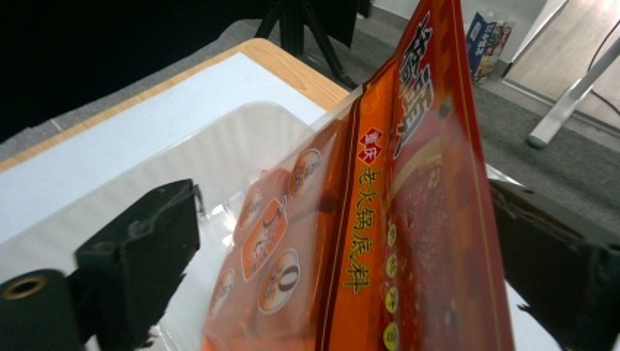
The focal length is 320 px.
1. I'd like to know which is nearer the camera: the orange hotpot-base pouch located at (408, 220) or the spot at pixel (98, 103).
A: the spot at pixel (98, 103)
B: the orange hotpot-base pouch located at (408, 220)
B
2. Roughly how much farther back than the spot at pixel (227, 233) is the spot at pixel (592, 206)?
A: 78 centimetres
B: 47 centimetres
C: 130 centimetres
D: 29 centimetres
A
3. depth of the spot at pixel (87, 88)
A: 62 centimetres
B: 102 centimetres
B
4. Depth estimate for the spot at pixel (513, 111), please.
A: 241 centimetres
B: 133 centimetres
B
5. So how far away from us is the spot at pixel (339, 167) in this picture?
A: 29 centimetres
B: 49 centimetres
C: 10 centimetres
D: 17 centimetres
D
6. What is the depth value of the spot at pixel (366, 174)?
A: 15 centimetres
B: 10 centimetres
A
